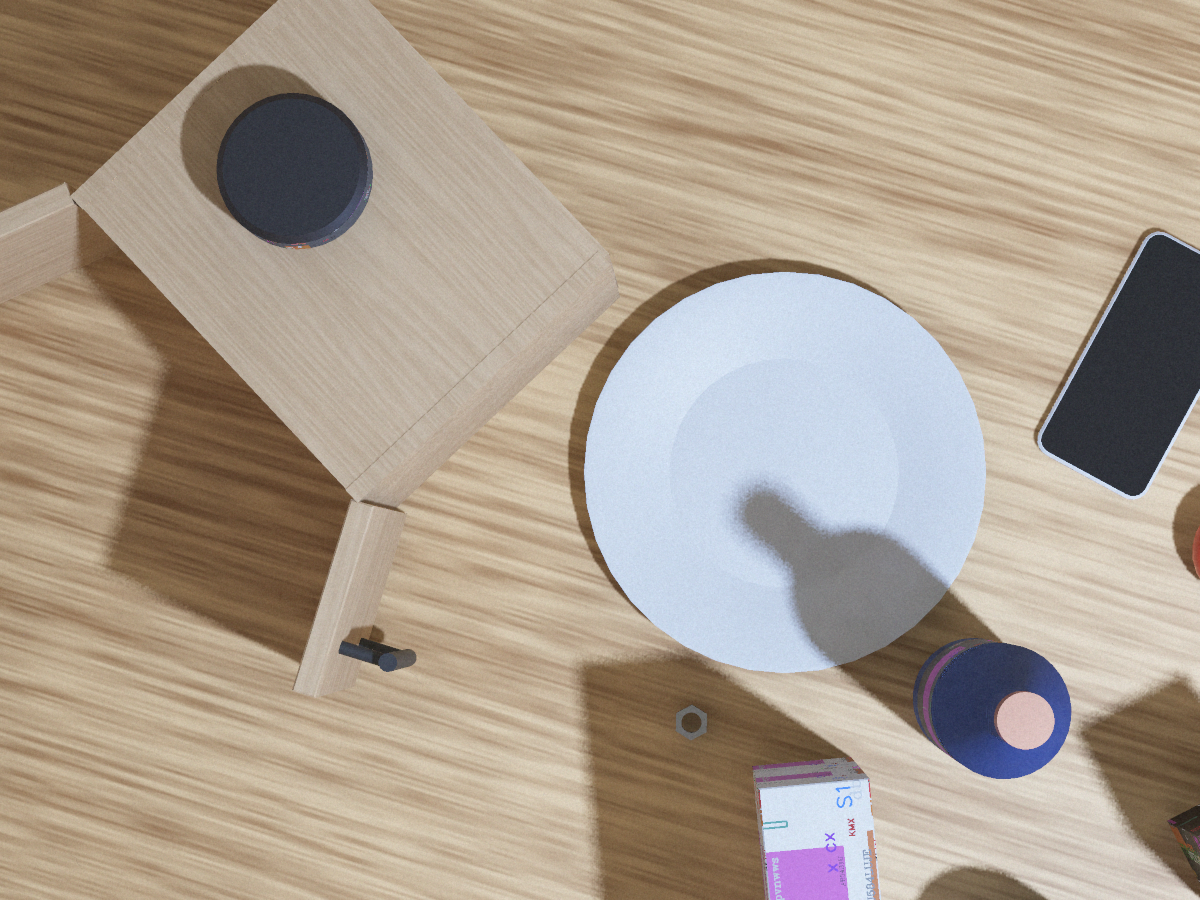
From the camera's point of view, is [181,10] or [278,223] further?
[181,10]

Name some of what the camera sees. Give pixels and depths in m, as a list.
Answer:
- plate (785, 472): 1.869 m
- bottle (992, 707): 1.599 m

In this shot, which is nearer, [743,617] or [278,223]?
[278,223]

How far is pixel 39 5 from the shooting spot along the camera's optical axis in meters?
1.90

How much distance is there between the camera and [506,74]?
1.89 metres

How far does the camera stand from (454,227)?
66.67 inches

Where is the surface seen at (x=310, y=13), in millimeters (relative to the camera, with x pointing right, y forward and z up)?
(-165, 1702, 249)

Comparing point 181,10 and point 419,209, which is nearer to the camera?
point 419,209

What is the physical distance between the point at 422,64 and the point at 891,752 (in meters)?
0.52

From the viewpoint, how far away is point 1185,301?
186.1 cm

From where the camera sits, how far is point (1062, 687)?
1669mm

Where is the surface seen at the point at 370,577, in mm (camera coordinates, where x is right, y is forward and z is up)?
(-137, 1779, -76)

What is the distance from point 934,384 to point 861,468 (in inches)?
2.74

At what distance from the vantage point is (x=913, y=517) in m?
1.86

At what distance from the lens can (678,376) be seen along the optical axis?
6.130 feet

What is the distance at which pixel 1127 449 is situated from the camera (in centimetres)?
185.8

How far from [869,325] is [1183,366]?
0.20 metres

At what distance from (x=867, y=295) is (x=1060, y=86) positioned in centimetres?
18.3
